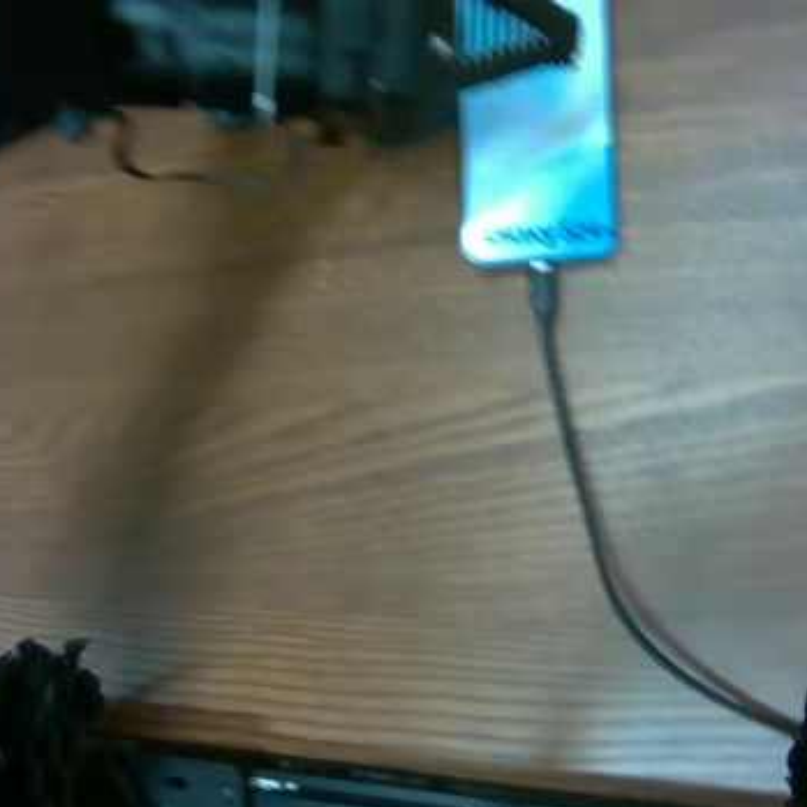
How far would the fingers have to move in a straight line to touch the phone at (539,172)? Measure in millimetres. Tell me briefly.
Estimated at 329 mm.
